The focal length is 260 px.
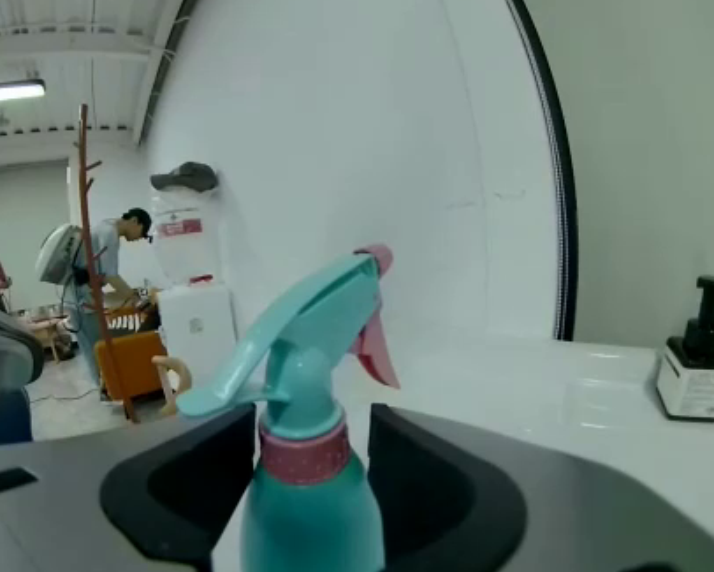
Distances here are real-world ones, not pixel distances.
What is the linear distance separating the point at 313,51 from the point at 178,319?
3.236 ft

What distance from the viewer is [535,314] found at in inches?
13.12

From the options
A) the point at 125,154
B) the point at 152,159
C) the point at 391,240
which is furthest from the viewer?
the point at 125,154

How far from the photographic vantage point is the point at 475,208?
36.2 cm

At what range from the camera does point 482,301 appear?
0.38 metres

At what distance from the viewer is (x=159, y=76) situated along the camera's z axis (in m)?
1.62

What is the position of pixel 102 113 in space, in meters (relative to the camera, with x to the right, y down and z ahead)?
(-2.994, -2.097, 1.952)

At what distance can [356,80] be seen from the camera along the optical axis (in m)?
0.44

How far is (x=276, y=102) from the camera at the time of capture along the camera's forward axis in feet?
2.02

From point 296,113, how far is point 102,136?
155.35 inches

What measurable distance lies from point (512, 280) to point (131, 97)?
3.77 m

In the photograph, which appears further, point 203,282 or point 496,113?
point 203,282

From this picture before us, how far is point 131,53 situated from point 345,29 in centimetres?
226.0

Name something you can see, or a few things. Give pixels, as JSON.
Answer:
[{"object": "spray bottle", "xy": [308, 534]}, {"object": "distant people", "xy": [108, 243]}]

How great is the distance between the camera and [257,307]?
0.86 meters

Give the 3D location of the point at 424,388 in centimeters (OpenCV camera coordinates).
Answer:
(9.2, 13.6, 34.6)

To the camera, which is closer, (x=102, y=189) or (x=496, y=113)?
(x=496, y=113)

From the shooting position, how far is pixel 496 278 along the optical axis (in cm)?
36.2
